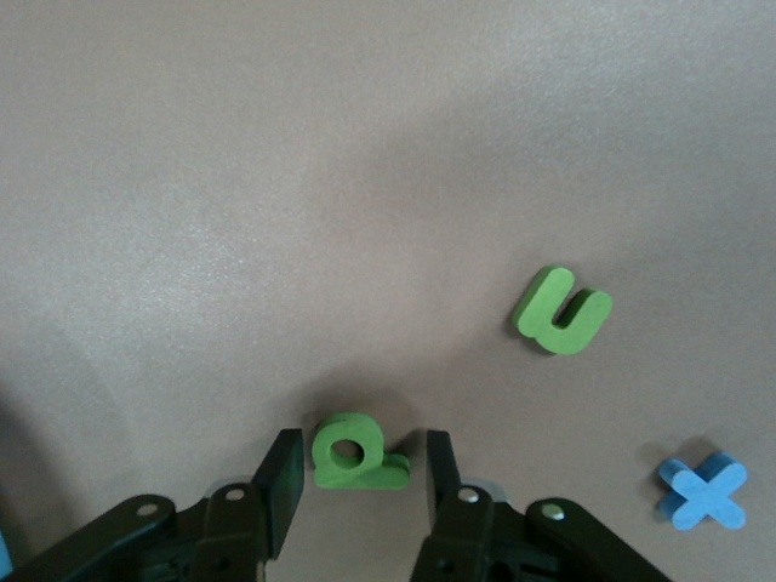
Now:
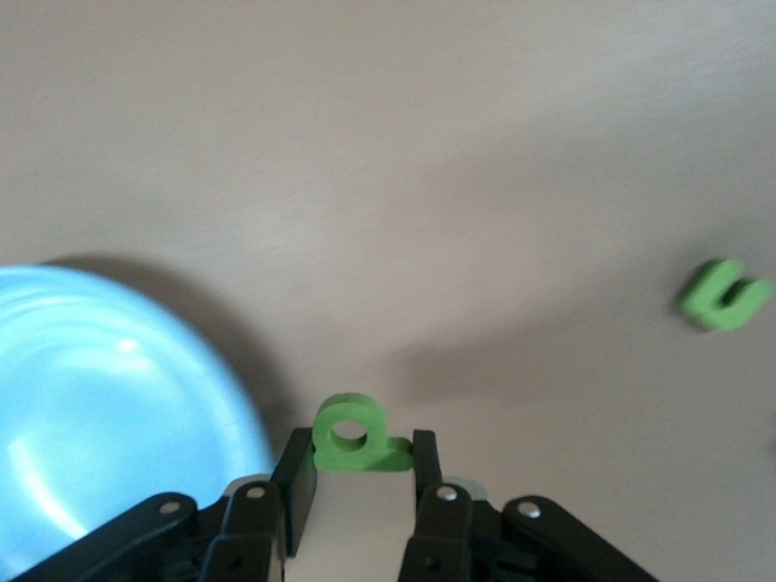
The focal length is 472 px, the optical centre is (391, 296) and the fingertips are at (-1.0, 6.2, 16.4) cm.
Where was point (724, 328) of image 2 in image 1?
[565, 353]
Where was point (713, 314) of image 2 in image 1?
[550, 335]
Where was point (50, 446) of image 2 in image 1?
out of view
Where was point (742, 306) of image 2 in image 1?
[582, 324]
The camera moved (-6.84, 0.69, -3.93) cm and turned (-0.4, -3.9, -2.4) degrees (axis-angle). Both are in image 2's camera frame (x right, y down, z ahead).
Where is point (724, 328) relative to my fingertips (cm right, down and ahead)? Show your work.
Same point in image 1: (565, 353)
Lens distortion: small
Corrected for the turn = (565, 353) rotated by (0.4, 3.9, 2.4) degrees = (600, 359)
Shift in x = 600 - 724 = -124 px
Pixels from centre = 600 - 391 = 209 px
Depth = (focal length * move right - pixels from centre * move ahead) / shift = (472 * (-6.84) - 209 * (-3.93)) / (-124) = (-3228.48 - (-821.37)) / (-124) = -2407.11 / (-124) = 19.4 cm
Right of the camera: about 13.9 cm
Down from the camera: about 1.4 cm
Offset = (right, down, depth) - fingertips = (13.9, 1.4, 19.4) - (-1.0, 6.2, 16.4) = (14.9, -4.8, 3.0) cm
Would closing now pinch that exact spot? no
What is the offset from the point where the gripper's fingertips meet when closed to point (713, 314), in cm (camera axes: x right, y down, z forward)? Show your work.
Same point in image 1: (550, 335)
Lens distortion: small
Corrected for the turn = (550, 335) rotated by (0.4, 3.9, 2.4) degrees = (585, 340)
Shift in x = 585 - 713 = -128 px
Pixels from centre = 585 - 391 = 194 px
Depth = (focal length * move right - pixels from centre * move ahead) / shift = (472 * (-6.84) - 194 * (-3.93)) / (-128) = (-3228.48 - (-762.42)) / (-128) = -2466.06 / (-128) = 19.3 cm
Right of the camera = (x - centre x) * depth / focal length = (713 - 391) * 19.3 / 472 = 13.2 cm
Down from the camera = (y - centre y) * depth / focal length = (314 - 296) * 19.3 / 472 = 0.7 cm
Offset = (right, down, depth) - fingertips = (13.2, 0.7, 19.3) - (-1.0, 6.2, 16.4) = (14.2, -5.5, 2.9) cm
Would closing now pinch that exact spot? no
